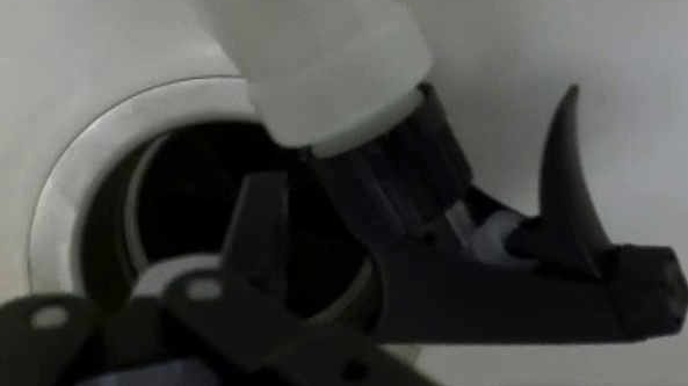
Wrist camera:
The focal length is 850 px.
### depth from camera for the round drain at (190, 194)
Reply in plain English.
0.245 meters.

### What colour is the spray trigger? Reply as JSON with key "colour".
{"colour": "black"}

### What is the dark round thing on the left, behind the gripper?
It is a drain hole with a metal rim.

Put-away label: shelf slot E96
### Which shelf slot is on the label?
Slot E96

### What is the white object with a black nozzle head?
A spray bottle

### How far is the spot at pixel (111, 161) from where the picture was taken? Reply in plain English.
Its depth is about 0.234 meters.

